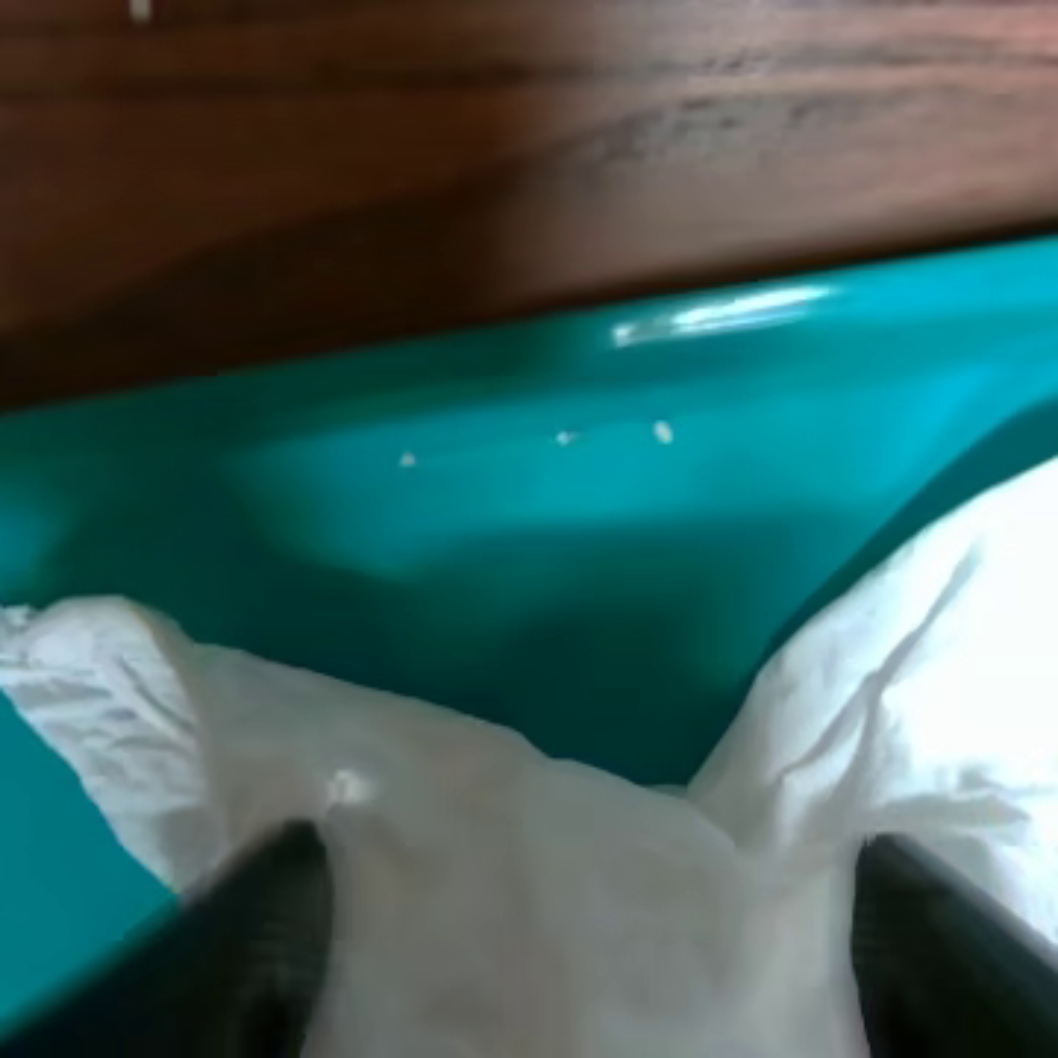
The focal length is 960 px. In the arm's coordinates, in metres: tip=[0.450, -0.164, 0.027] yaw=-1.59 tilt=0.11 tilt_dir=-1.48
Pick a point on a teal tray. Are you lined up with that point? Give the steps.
Teal tray: at (348, 504)
Spot straight below the gripper: (564, 705)
Error right in the picture ≈ -0.025 m
Error up in the picture ≈ 0.029 m
Picture right, in the arm's axes = (cos(yaw), sin(yaw)) = (cos(-1.59), sin(-1.59)) = (-0.019, -1.000)
Picture up, in the arm's axes = (-sin(yaw), cos(yaw)) = (1.000, -0.019)
Move = error right × picture right + error up × picture up = -0.025 × (-0.019, -1.000) + 0.029 × (1.000, -0.019) = (0.029, 0.024) m
New position = tip + move = (0.450, -0.164) + (0.029, 0.024) = (0.479, -0.140) m
Length of the move = √(0.029² + 0.024²) = 0.038 m
Lined up (within 0.02 m)? 0.038 ≥ 0.02, so no
